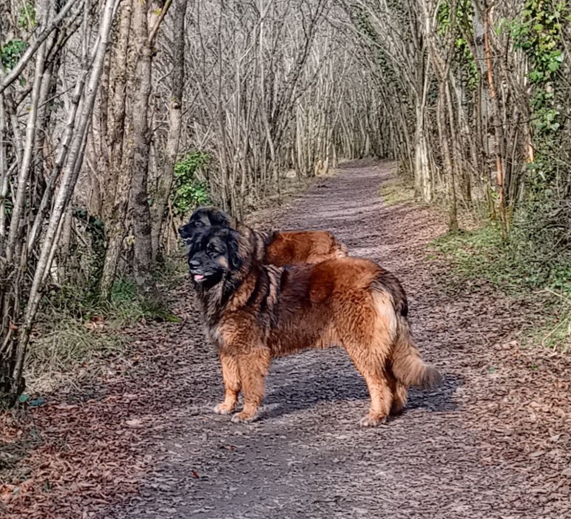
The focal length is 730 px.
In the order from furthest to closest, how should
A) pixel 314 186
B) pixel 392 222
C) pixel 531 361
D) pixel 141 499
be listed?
pixel 314 186 > pixel 392 222 > pixel 531 361 > pixel 141 499

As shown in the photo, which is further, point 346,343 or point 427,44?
point 427,44

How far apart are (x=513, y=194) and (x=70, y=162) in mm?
7589

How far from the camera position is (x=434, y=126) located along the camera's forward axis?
1877 cm

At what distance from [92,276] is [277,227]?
881 cm

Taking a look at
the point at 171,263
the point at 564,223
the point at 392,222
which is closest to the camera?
the point at 564,223

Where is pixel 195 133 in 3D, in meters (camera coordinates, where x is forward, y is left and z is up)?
(17.84, 2.21, 3.09)

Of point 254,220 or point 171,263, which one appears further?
point 254,220

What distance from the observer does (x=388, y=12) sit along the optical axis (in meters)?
21.7

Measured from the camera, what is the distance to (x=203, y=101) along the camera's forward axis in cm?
1694

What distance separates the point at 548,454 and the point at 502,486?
1.81ft

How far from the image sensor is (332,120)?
38.8m

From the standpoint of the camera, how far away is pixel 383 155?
145 feet

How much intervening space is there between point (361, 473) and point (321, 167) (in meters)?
31.3

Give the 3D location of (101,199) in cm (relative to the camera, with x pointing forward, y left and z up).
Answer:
(972, 246, 80)

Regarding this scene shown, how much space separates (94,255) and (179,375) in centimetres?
261

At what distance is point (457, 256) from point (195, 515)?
8189 millimetres

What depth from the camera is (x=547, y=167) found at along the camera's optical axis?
9.37m

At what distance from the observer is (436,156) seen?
59.3 ft

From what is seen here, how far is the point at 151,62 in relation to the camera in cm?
848

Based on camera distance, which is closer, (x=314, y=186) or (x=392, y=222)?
(x=392, y=222)

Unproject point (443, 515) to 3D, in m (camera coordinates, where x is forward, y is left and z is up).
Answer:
(4.03, -0.87, -1.42)

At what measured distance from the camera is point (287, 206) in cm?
2191
